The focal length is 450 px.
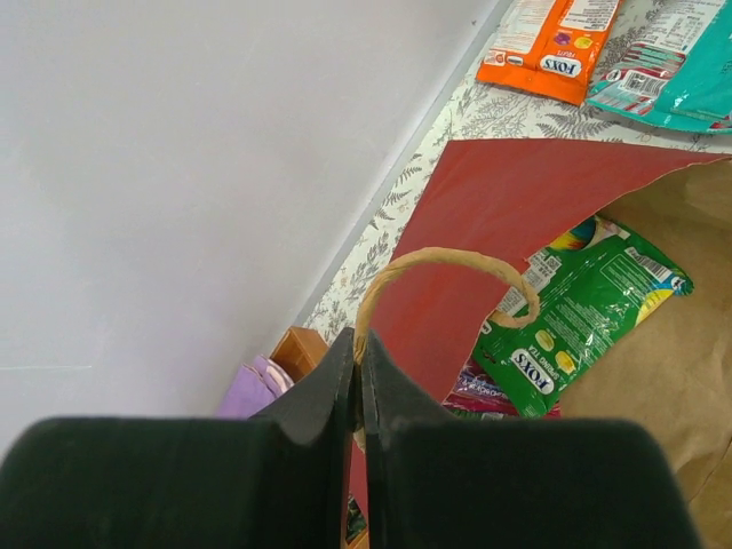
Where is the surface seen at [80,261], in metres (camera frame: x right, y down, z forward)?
(-0.303, -0.020, 0.461)

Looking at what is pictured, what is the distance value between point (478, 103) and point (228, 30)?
289mm

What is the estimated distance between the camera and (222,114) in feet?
1.501

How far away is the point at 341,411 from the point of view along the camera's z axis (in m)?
0.082

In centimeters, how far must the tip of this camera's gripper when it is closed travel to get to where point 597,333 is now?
26.7

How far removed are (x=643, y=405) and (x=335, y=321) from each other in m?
0.371

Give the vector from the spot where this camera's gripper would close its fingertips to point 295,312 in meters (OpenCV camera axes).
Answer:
(-0.106, 0.030, 0.519)

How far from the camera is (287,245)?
59.8 cm

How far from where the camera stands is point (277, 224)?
0.571 metres

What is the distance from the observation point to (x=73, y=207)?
16.90 inches

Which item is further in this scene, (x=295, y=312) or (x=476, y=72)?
(x=295, y=312)

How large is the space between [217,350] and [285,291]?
128 mm

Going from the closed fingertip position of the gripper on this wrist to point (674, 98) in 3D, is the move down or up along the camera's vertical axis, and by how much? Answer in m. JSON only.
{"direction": "up", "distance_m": 0.169}

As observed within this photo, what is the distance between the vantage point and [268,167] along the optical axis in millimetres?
519

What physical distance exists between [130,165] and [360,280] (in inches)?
11.71

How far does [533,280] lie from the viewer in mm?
382

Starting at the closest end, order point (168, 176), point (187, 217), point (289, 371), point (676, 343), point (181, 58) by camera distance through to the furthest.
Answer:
1. point (676, 343)
2. point (181, 58)
3. point (168, 176)
4. point (187, 217)
5. point (289, 371)

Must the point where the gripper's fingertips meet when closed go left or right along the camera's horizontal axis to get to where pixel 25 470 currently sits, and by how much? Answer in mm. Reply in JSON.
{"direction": "left", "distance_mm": 21}

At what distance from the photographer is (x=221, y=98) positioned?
1.471 ft

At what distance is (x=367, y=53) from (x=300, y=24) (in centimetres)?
9.0

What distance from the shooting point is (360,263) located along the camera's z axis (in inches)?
23.70

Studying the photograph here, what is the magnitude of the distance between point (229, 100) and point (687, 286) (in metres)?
0.447

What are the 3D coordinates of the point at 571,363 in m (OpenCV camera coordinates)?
(0.160, 0.065, 0.349)

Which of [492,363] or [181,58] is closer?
[492,363]

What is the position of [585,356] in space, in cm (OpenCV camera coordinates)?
(16.8, 5.9, 34.5)

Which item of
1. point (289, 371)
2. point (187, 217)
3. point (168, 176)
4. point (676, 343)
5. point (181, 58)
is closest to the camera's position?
point (676, 343)

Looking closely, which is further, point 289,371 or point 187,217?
point 289,371
